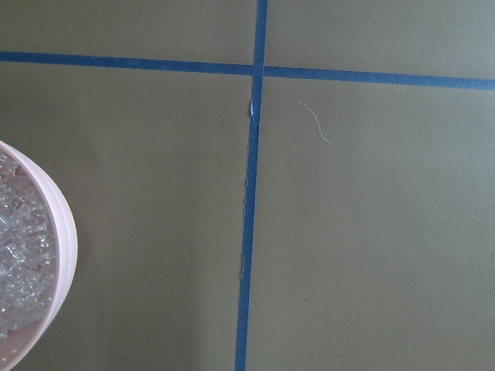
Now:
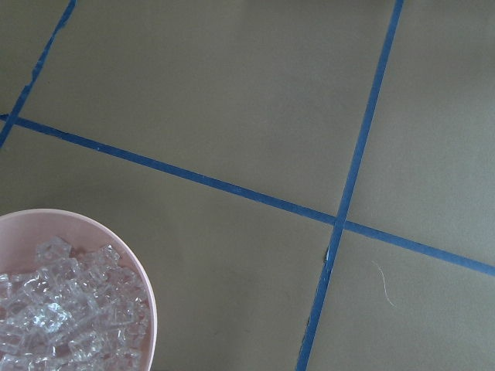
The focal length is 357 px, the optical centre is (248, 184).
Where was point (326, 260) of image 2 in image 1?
[252, 115]
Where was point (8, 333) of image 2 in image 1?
out of view
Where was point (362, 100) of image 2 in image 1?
out of view
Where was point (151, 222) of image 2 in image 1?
[51, 122]
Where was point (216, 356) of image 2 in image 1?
[160, 240]
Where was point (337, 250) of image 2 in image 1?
[261, 101]
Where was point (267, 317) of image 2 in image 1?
[202, 188]
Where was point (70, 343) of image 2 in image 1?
out of view
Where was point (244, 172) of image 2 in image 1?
[139, 41]
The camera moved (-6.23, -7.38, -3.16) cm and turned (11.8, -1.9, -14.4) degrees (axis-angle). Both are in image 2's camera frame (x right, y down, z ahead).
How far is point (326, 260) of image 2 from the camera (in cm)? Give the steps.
In image 1: (252, 115)
Lens distortion: small
Without the rotation = (252, 115) rotated by (-11.8, 1.9, 14.4) degrees = (271, 193)
Shift in y = 193 - 260 = -67 px
Pixels from centre = 193 - 184 = 9 px
Depth = (focal length * move down - pixels from centre * move ahead) / shift = (357 * (-7.38) - 9 * (-3.16)) / (-67) = (-2634.66 - (-28.44)) / (-67) = -2606.22 / (-67) = 38.9 cm
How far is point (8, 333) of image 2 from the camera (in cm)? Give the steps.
In image 1: out of view, so can't triangulate
Estimated depth: about 32.2 cm
